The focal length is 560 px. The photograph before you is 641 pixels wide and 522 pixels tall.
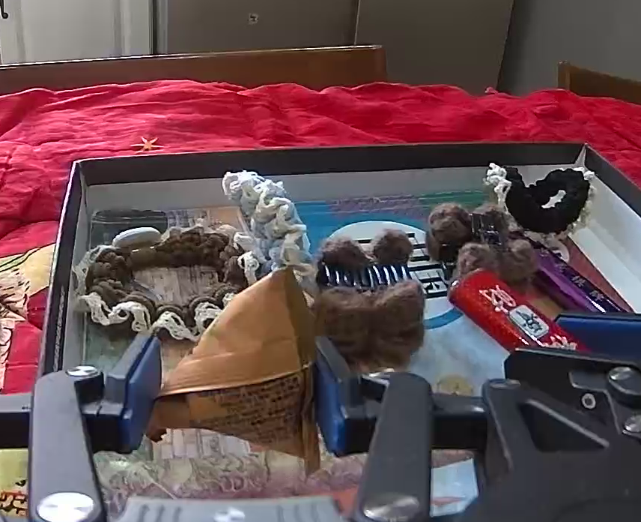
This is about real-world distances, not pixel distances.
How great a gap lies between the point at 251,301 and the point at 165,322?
3.11 inches

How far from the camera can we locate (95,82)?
0.493m

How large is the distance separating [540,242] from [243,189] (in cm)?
16.4

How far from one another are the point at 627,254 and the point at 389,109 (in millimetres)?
209

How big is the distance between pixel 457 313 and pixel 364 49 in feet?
1.172

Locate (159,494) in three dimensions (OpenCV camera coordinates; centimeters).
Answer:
(-4.8, 7.4, 15.8)

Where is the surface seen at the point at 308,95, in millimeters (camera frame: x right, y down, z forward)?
(-8, -126, 416)

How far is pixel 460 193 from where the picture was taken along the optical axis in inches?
12.79

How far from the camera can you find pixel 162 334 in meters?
0.205

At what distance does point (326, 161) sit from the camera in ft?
0.955

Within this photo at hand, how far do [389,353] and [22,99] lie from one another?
32.5 centimetres

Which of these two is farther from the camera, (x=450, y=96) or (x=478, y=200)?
(x=450, y=96)

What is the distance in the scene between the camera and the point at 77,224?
23.1 centimetres

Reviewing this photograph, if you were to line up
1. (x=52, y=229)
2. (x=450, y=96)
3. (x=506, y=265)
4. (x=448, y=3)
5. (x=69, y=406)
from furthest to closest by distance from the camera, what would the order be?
1. (x=448, y=3)
2. (x=450, y=96)
3. (x=52, y=229)
4. (x=506, y=265)
5. (x=69, y=406)

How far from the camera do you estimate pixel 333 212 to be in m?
0.295

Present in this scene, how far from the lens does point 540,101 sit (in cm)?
50.2

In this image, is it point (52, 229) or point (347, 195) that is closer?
point (52, 229)

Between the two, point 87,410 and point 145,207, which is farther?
point 145,207

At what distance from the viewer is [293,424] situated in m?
0.139

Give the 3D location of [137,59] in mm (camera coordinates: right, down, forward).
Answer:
(-179, -200, 506)

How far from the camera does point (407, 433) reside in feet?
0.290

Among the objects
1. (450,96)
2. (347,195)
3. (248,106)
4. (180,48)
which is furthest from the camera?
(180,48)

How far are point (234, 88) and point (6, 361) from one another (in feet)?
0.943
